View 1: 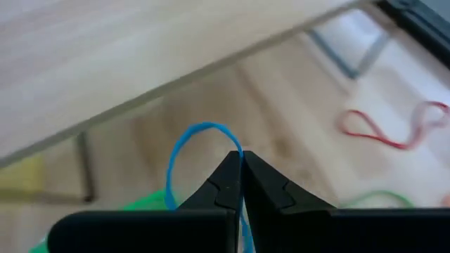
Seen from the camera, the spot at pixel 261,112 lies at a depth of 0.303 m.
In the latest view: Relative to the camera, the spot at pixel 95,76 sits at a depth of 0.176 m.
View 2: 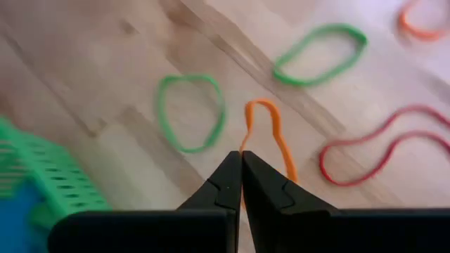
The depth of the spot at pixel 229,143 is 0.174 m.
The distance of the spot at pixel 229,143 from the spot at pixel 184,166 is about 0.038 m.
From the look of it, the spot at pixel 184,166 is 0.174 m from the camera.
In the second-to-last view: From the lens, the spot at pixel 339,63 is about 0.315 m away.
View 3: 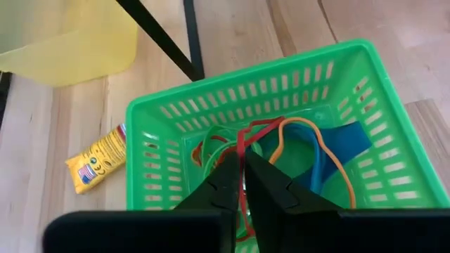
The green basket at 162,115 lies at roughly 0.164 m from the camera.
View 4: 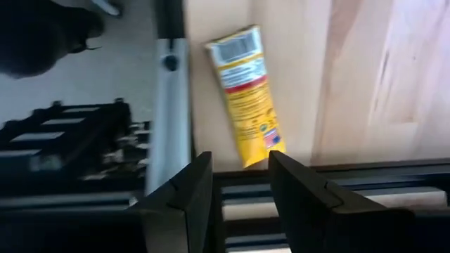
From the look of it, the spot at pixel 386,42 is 0.165 m from the camera.
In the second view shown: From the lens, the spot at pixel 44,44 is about 0.198 m away.
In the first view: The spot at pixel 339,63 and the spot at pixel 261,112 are 0.131 m apart.
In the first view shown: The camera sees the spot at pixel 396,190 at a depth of 0.245 m.
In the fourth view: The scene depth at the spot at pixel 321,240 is 0.063 m.
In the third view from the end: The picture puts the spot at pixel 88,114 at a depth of 0.186 m.
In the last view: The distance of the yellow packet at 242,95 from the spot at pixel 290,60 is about 0.044 m.
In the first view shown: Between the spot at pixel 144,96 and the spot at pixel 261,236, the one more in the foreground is the spot at pixel 261,236.
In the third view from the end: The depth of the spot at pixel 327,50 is 0.178 m.
